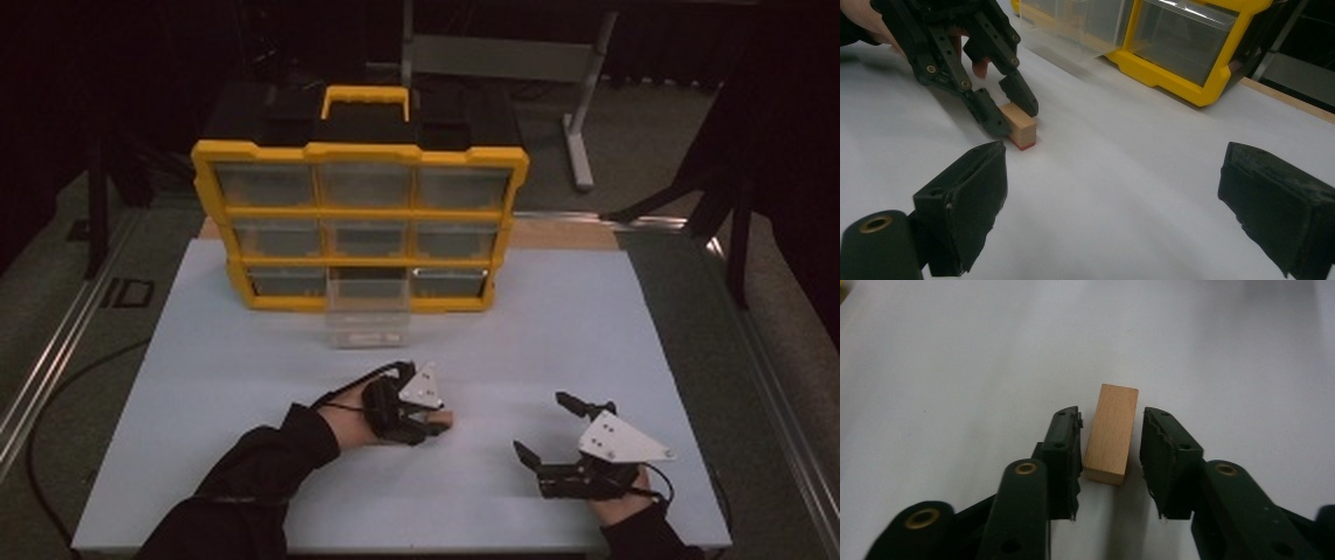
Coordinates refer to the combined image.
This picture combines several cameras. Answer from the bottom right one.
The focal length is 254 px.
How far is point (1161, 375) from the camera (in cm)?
13.2
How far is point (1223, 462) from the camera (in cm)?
7.2
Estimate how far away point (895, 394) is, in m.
0.139
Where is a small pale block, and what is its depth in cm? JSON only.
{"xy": [1111, 433], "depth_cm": 9.5}
